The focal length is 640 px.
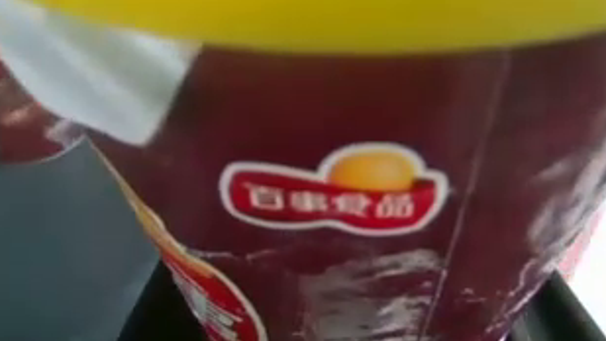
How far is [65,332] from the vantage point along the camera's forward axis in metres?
0.259

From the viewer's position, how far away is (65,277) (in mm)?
276

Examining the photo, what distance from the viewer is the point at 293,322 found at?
0.066 m

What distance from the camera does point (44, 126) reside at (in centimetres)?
31.0

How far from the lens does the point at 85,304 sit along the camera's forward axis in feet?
0.881

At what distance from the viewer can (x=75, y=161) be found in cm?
32.0

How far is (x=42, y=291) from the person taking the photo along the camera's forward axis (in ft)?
0.887

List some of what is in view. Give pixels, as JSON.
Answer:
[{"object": "held chip can", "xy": [352, 220]}]
